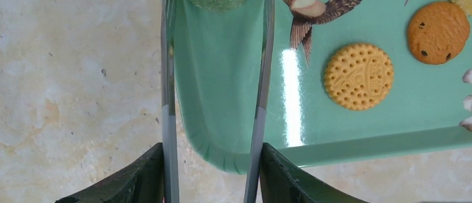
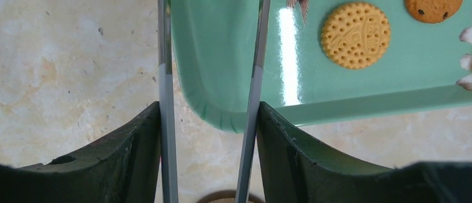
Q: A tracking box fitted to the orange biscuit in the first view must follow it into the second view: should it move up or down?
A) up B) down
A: A
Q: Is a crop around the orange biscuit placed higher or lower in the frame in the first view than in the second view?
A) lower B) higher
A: A
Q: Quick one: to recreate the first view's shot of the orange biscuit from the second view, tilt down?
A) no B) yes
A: A
